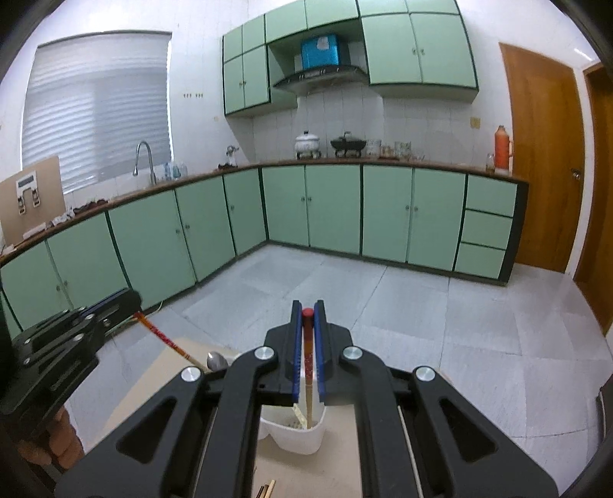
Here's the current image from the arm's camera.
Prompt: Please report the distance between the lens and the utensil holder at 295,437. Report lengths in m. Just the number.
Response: 0.20

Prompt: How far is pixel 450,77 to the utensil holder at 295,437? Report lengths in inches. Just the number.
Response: 73

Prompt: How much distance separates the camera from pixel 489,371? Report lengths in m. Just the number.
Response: 0.75

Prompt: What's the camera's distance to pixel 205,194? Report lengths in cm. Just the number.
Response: 156

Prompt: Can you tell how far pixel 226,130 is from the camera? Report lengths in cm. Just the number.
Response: 218

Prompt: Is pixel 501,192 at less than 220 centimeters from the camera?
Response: yes

